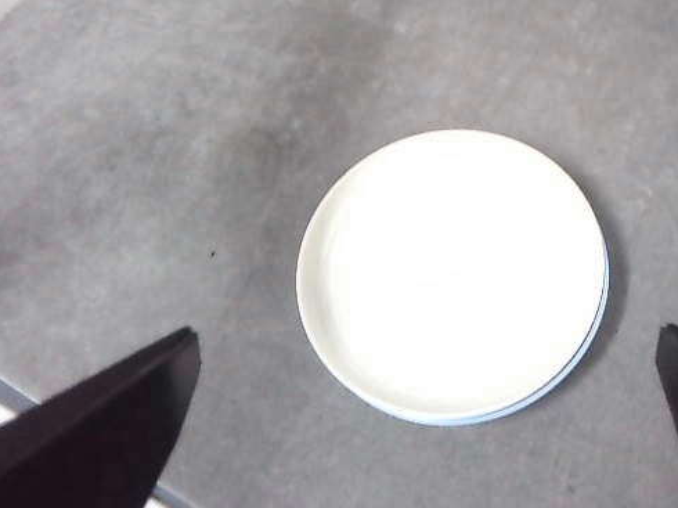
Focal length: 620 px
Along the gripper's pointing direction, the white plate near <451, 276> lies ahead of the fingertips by 28.0 centimeters.
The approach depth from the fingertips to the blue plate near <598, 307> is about 22.9 centimeters.
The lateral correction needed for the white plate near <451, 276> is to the right.
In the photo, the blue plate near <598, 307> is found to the right of the gripper.
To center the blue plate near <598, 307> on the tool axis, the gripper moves 10.5 centimeters right and 13.1 centimeters down.
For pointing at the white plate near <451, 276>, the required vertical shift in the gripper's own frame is down.
